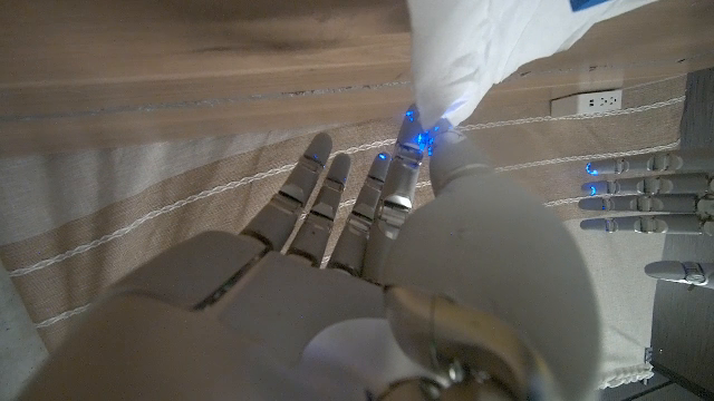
Find the real distance, not the image one, between pixel [652, 97] and pixel [175, 221]. Use cm.
Answer:
The distance is about 114.5 cm.
Find the real distance, not the image one, between pixel [624, 314] and pixel [135, 168]. Use cm.
Answer:
The distance is about 129.3 cm.
Find the real distance, not the image one, between pixel [129, 187] and pixel [192, 205]. Use cm.
Answer:
The distance is about 12.1 cm.
What distance is pixel [192, 205] from the camera at, in cm?
Answer:
Somewhere near 54.1 cm.
What distance is pixel [175, 221] from the camera at, in cm?
Answer:
Maybe 54.4 cm.
does pixel [135, 168] sit further than 30 cm away from the lens
Reply YES or NO.
Answer:
YES
Determine whether pixel [652, 97] is positioned at a distance of less than 40 cm from the camera. Reply YES or NO.
Answer:
NO
